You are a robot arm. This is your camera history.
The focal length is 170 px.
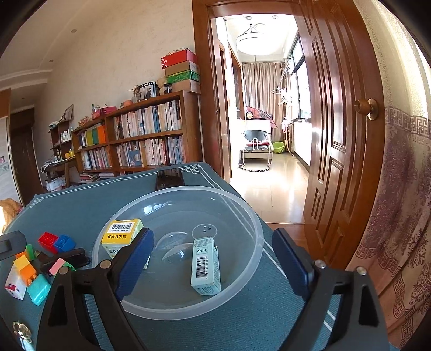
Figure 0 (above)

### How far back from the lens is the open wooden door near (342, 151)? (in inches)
22.5

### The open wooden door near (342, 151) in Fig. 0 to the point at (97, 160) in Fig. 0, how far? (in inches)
80.5

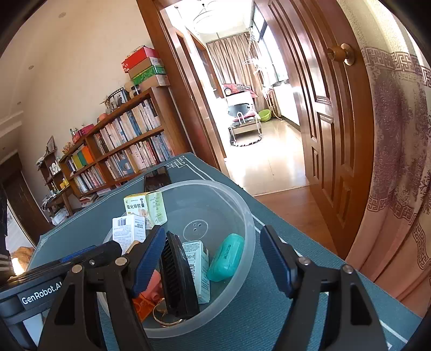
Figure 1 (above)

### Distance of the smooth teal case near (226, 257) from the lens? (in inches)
4.9

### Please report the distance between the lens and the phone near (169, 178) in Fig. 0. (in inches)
17.4

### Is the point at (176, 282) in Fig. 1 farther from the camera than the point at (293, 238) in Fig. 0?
No

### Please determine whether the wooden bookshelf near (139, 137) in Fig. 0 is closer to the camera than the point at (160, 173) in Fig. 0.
No

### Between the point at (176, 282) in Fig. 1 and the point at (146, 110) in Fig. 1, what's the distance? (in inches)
43.7

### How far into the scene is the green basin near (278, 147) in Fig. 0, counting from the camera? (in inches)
154.2

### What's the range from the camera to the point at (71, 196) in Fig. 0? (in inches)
15.7

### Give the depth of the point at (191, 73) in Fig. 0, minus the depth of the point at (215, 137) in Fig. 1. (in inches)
-18.0

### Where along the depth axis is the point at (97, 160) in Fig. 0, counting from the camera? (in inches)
57.6

